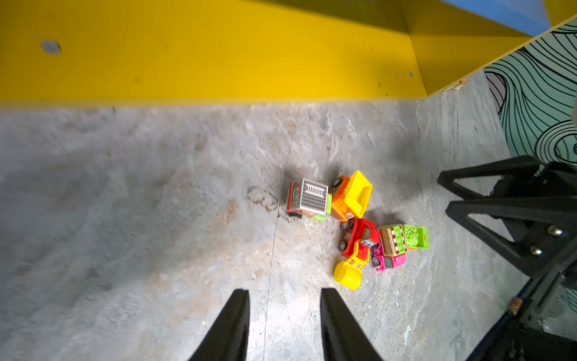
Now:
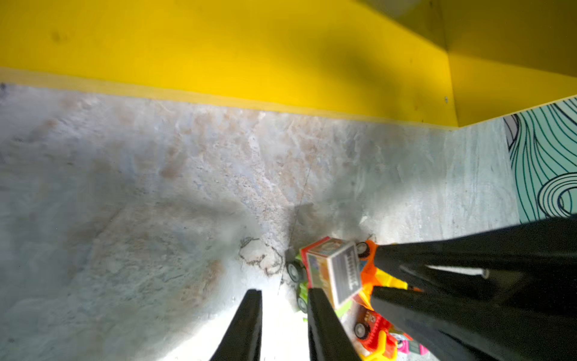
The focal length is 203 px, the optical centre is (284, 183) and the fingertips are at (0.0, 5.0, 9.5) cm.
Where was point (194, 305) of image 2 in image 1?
[222, 225]
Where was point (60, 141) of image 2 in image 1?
[142, 134]
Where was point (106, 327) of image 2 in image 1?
[175, 233]
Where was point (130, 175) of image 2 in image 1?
[178, 150]
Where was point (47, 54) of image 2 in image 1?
[133, 89]
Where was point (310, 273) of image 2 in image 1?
[293, 203]
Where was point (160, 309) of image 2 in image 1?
[203, 226]
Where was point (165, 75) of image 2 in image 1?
[191, 90]
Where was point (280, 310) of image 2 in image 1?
[278, 233]
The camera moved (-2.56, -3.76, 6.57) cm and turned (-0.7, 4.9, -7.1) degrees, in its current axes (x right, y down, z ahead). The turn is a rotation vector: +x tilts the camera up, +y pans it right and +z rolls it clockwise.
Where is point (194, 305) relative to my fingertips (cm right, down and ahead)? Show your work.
In image 1: (222, 225)
Lens distortion: small
With the camera's turn undone = (222, 225) rotated by (0.7, -4.9, 7.1) degrees = (198, 214)
Parallax in y = 214 - 305 = -91 px
Pixels from centre = 214 - 183 = 31 px
Depth = (focal length · move down - pixels from centre · move ahead) / parallax = (203 · (-3.76) - 31 · 6.57) / (-91) = (-763.28 - 203.67) / (-91) = -966.95 / (-91) = 10.6 cm
Right of the camera ≈ -4.7 cm
Down from the camera ≈ 5.9 cm
Offset = (right, down, depth) - fingertips = (-4.7, 5.9, 10.6) - (0.0, 5.0, 9.5) = (-4.7, 0.9, 1.1) cm
Would the fingertips close on that exact spot? maybe
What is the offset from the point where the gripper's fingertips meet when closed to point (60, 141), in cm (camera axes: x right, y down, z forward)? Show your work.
In image 1: (142, 134)
Lens distortion: small
With the camera's turn undone = (142, 134) rotated by (0.7, -4.9, 7.1) degrees = (122, 108)
Parallax in x = 122 - 60 = 62 px
Pixels from centre = 122 - 284 = -162 px
Depth = (focal length · move right - pixels from centre · move ahead) / parallax = (203 · (-2.56) - (-162) · 6.57) / 62 = (-519.68 - (-1064.34)) / 62 = 544.66 / 62 = 8.8 cm
Right of the camera = (x - centre x) · depth / focal length = (60 - 284) · 8.8 / 203 = -9.7 cm
Down from the camera = (y - centre y) · depth / focal length = (141 - 183) · 8.8 / 203 = -1.8 cm
Offset = (right, down, depth) - fingertips = (-9.7, -1.8, 8.8) - (0.0, 5.0, 9.5) = (-9.7, -6.8, -0.7) cm
Would the fingertips close on that exact spot? no
